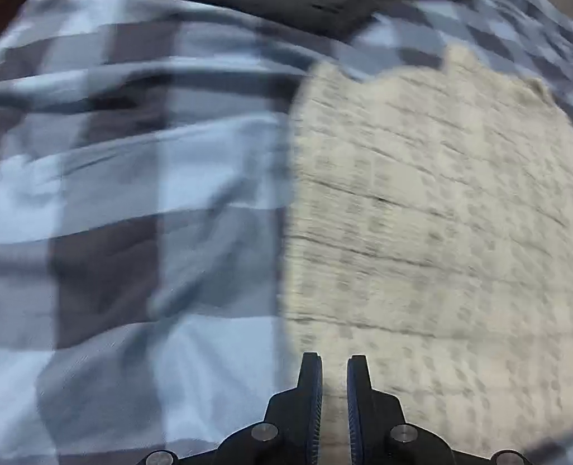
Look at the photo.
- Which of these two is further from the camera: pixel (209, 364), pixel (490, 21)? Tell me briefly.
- It would be pixel (490, 21).
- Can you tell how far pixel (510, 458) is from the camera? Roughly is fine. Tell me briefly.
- Depth: 5 centimetres.
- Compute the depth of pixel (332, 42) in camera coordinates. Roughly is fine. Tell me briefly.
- Maybe 34 centimetres.
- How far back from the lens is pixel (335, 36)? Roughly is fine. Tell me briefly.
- Approximately 34 centimetres.
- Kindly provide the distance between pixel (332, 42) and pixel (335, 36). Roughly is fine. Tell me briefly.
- 1 centimetre
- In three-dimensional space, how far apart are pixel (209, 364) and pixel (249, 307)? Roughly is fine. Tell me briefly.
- 5 centimetres
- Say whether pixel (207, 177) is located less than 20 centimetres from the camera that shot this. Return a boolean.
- False
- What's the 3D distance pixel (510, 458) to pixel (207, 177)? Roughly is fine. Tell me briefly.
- I'd say 24 centimetres.
